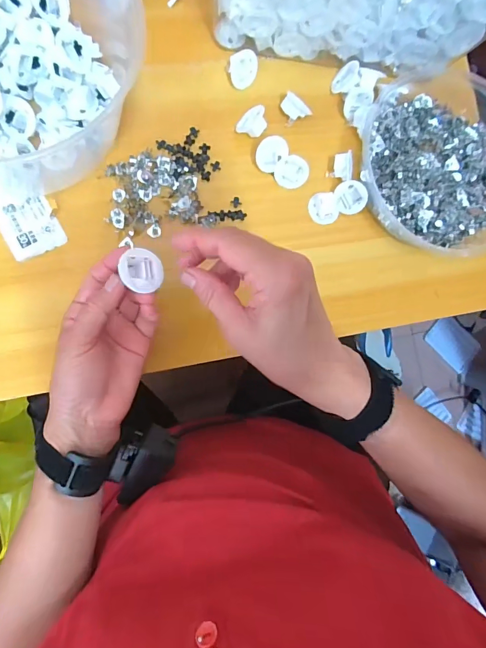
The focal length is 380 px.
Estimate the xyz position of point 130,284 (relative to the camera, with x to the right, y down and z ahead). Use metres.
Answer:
(-0.080, -0.028, 0.264)

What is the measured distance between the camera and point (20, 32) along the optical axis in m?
0.32

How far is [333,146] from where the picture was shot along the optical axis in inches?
16.35

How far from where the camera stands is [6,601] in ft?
0.86

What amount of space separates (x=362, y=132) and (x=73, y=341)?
35.3 centimetres

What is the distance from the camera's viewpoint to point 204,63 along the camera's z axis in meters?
0.39

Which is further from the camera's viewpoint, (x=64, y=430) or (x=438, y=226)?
(x=438, y=226)

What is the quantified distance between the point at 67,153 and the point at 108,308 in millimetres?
180

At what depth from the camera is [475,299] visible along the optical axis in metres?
0.44

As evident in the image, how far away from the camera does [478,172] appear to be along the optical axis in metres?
0.43

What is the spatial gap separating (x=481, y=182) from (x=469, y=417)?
0.73m

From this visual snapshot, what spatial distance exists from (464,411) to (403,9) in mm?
911

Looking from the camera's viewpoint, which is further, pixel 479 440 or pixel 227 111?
pixel 479 440

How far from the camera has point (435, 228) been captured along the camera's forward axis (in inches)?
15.96

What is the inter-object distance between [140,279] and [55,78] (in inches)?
8.39

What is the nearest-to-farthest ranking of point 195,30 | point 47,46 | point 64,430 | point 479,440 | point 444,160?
1. point 64,430
2. point 47,46
3. point 195,30
4. point 444,160
5. point 479,440

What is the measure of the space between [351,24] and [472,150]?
18.8 centimetres

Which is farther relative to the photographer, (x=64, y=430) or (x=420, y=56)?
(x=420, y=56)

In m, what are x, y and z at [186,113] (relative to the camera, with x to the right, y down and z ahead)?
(-0.058, -0.210, 0.377)

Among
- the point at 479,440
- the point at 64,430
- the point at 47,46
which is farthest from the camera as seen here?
the point at 479,440

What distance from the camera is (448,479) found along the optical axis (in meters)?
0.29

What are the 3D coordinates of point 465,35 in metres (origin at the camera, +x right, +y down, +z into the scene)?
(0.208, -0.274, 0.378)

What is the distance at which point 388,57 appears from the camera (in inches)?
16.02
